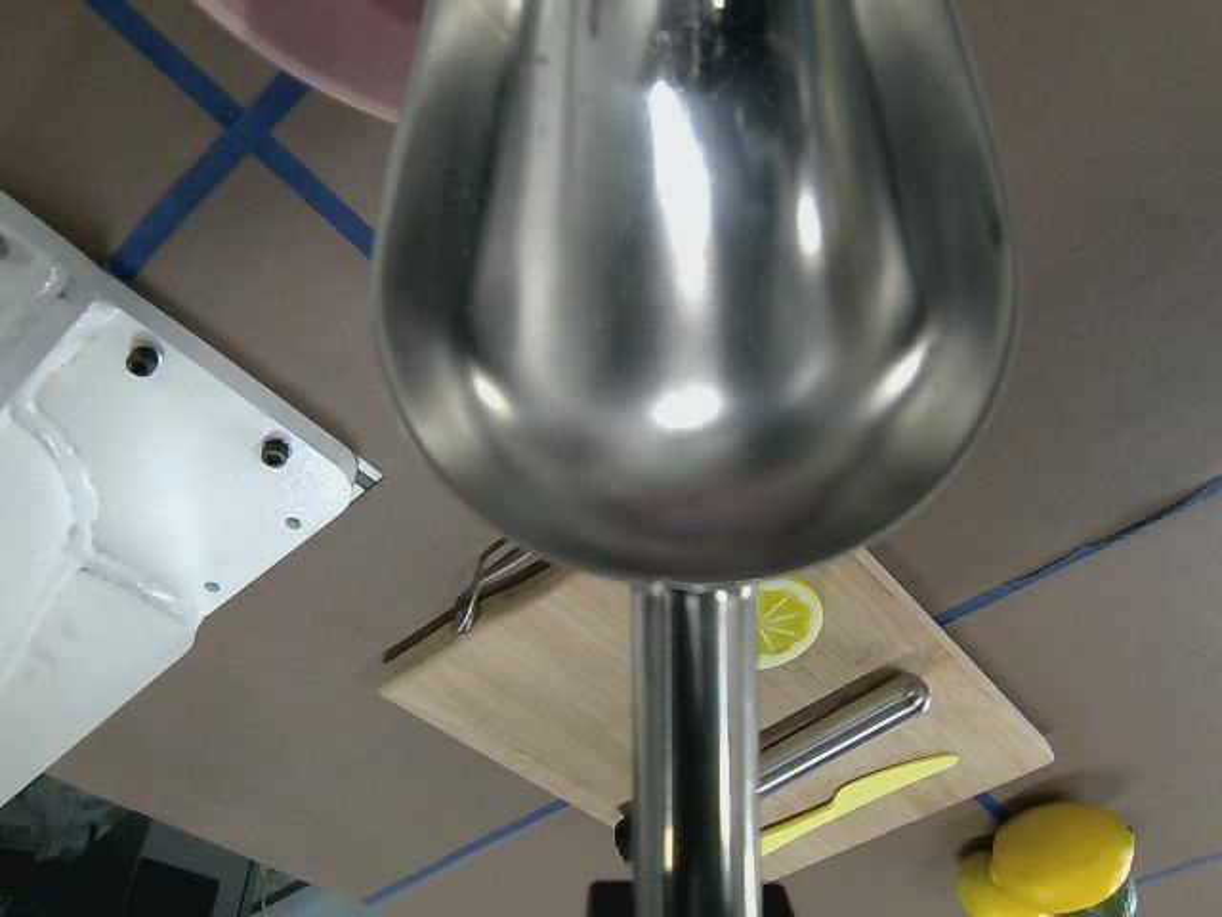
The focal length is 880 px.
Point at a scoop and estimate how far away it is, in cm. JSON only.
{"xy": [694, 285], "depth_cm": 9.4}
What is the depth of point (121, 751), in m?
0.508
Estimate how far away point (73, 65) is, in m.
0.278
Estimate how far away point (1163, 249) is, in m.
0.337
